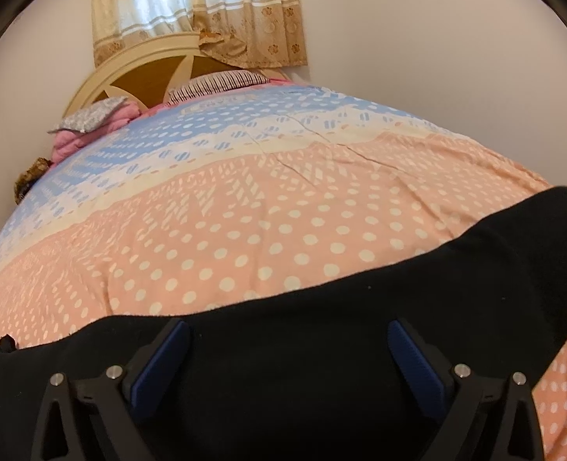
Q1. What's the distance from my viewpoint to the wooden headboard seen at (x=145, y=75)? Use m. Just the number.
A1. 1.070

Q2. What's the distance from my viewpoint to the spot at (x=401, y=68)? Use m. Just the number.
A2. 1.086

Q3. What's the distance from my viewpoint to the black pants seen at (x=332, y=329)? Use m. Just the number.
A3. 0.103

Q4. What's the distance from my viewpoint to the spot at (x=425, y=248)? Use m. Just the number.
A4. 0.138

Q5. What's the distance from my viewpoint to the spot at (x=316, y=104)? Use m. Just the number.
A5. 0.574

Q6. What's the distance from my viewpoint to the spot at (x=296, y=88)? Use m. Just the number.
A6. 0.886

